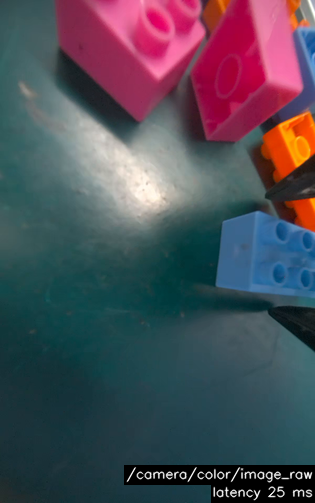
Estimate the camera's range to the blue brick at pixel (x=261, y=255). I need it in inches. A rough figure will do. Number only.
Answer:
3
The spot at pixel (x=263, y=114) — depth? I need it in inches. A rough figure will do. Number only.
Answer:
3
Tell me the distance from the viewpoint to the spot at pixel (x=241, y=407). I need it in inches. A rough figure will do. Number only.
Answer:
3
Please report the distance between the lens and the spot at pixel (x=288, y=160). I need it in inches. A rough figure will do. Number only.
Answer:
4
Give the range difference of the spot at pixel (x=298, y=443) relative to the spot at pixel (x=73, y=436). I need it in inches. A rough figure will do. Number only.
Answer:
2
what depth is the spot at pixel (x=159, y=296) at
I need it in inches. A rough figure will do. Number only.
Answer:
3
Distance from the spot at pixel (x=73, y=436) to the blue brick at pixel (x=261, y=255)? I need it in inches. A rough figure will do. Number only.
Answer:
3
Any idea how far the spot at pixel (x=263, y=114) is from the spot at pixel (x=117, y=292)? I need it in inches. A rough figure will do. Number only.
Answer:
4
